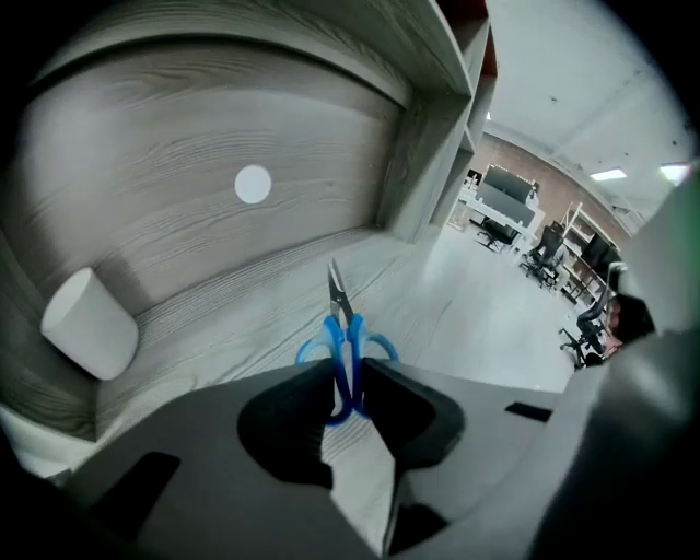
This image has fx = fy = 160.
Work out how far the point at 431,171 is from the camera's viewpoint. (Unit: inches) 11.0
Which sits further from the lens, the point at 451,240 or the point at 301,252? point at 451,240
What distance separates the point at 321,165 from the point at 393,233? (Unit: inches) 9.5
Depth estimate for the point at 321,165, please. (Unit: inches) 8.9
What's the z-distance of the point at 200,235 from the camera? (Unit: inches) 6.3
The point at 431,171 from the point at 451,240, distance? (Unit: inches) 10.2
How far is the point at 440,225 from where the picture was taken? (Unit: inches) 21.1
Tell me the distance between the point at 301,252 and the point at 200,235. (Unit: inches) 6.0
